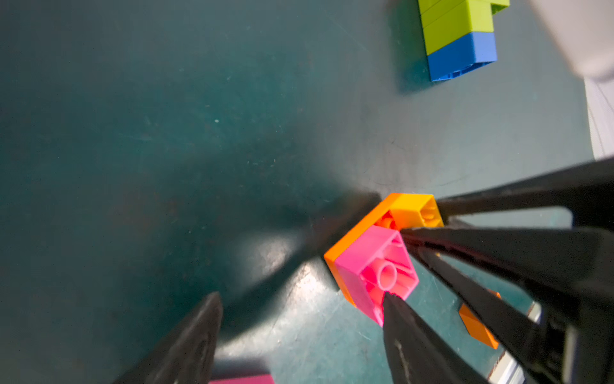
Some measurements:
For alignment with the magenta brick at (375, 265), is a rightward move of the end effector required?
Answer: Yep.
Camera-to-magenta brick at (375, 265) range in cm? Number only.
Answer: 10.4
